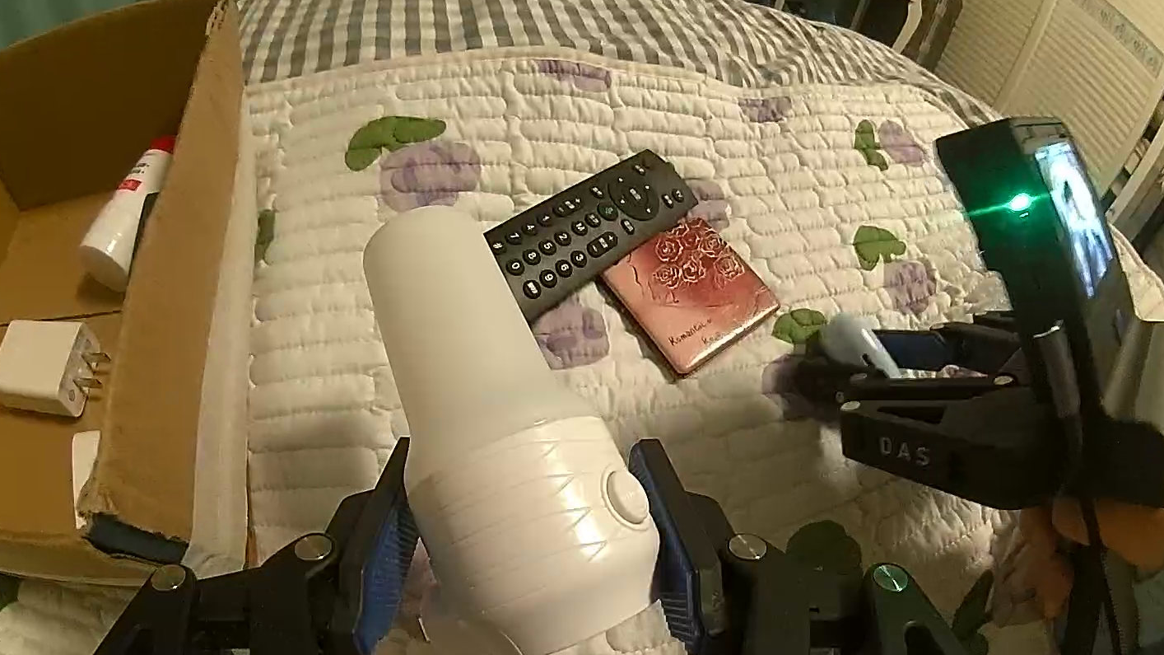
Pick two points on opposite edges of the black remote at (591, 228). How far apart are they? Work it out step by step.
Physical span ≈ 4.1 cm
Edge pixels: (566, 190), (614, 263)
Span in the image = sqrt((614 - 566)^2 + (263 - 190)^2) = 87 px
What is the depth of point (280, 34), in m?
0.274
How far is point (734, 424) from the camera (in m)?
0.196
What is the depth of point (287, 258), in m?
0.212
